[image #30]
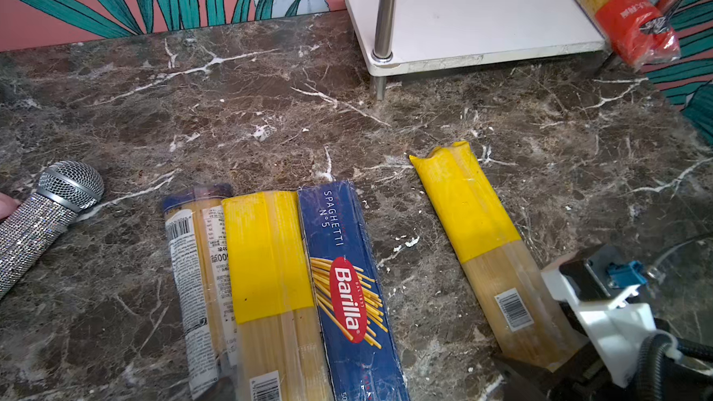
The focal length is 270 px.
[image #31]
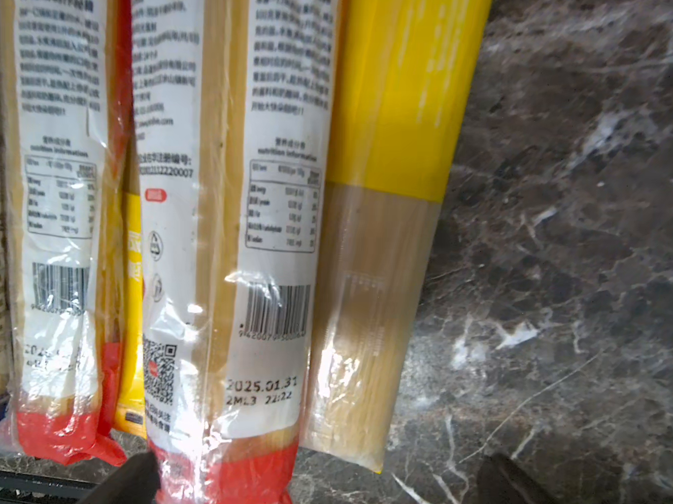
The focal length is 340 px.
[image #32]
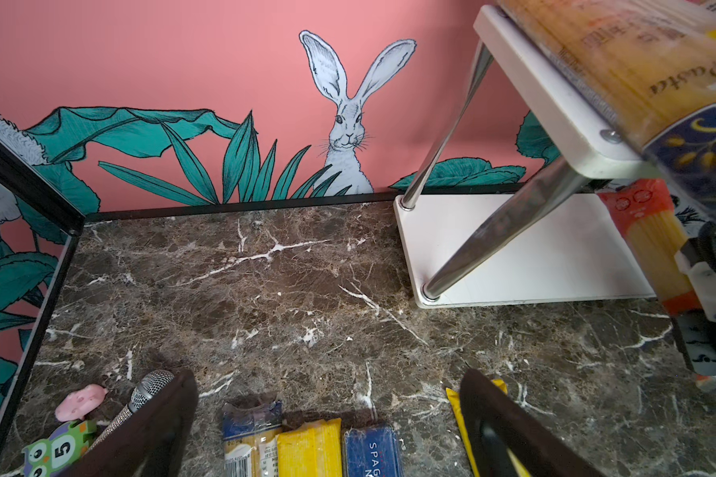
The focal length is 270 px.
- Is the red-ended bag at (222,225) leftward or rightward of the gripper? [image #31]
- left
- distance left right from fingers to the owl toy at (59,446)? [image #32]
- 0.324m left
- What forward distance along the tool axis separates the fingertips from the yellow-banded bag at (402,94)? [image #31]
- approx. 0.093m
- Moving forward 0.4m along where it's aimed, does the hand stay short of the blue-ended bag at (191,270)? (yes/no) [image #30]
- no
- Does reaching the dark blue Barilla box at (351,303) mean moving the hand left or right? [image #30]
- left
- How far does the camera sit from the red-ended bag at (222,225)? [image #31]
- approx. 0.127m
